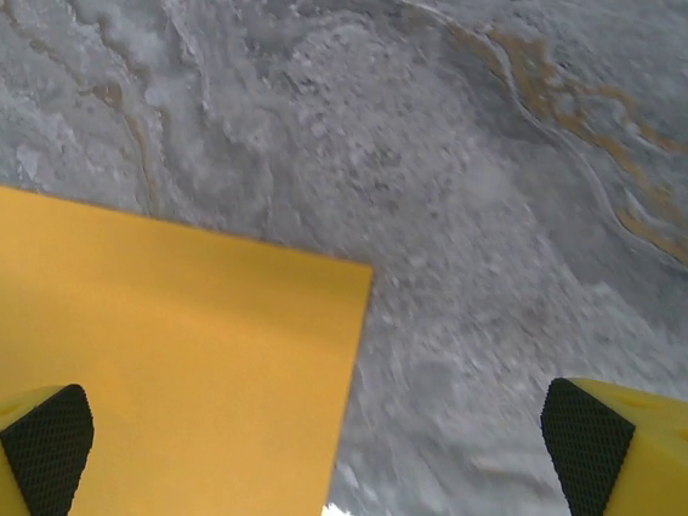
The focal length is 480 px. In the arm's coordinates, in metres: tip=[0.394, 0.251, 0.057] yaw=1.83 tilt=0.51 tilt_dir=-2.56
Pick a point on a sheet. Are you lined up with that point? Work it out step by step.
Sheet: pixel (129, 346)
Going straight down, the gripper lands at: (341, 357)
Offset right in the picture ≈ -0.064 m
Offset up in the picture ≈ 0.001 m
Picture right, in the arm's axes = (cos(yaw), sin(yaw)) = (cos(1.83), sin(1.83)) = (-0.256, 0.967)
Picture up, in the arm's axes = (-sin(yaw), cos(yaw)) = (-0.967, -0.256)
Move = offset right × picture right + offset up × picture up = -0.064 × (-0.256, 0.967) + 0.001 × (-0.967, -0.256) = (0.015, -0.062) m
New position = tip + move = (0.394, 0.251) + (0.015, -0.062) = (0.409, 0.189) m
Distance to move = √(0.015² + (-0.062)²) = 0.064 m
Lined up (within 0.02 m)? 0.064 ≥ 0.02, so no
